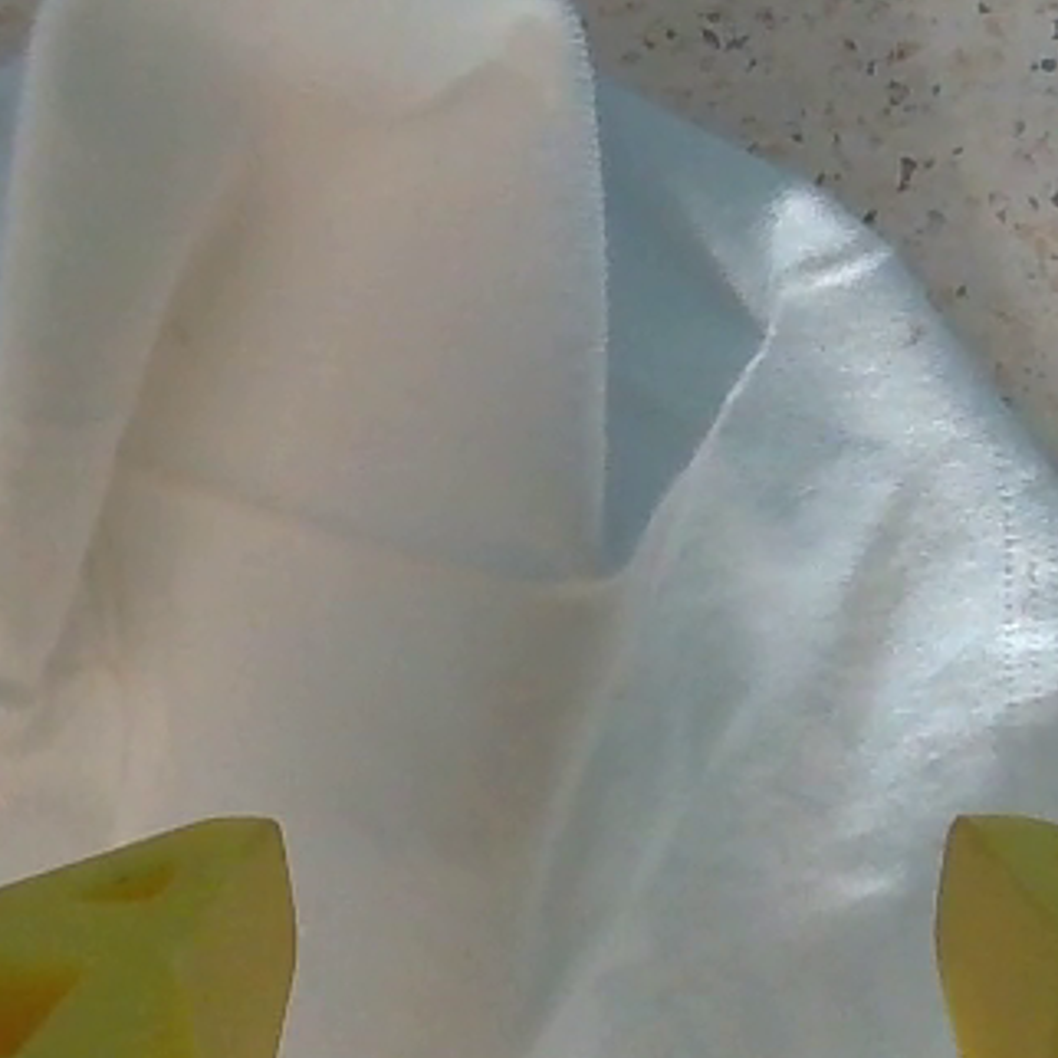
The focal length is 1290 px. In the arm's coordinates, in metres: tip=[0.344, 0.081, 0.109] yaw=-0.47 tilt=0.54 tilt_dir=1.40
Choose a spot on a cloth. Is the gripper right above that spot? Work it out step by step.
Cloth: at (737, 602)
Spot straight below the gripper: (713, 692)
Gap right in the picture ≈ 0.003 m
Gap up in the picture ≈ 0.012 m
Picture right, in the arm's axes = (cos(yaw), sin(yaw)) = (cos(-0.47), sin(-0.47)) = (0.892, -0.453)
Picture up, in the arm's axes = (-sin(yaw), cos(yaw)) = (0.453, 0.892)
Move = gap right × picture right + gap up × picture up = 0.003 × (0.892, -0.453) + 0.012 × (0.453, 0.892) = (0.008, 0.009) m
Goal = tip + move = (0.344, 0.081) + (0.008, 0.009) = (0.352, 0.090) m
Length of the move = √(0.008² + 0.009²) = 0.012 m
Lined up (within 0.02 m)? 0.012 < 0.02, so yes
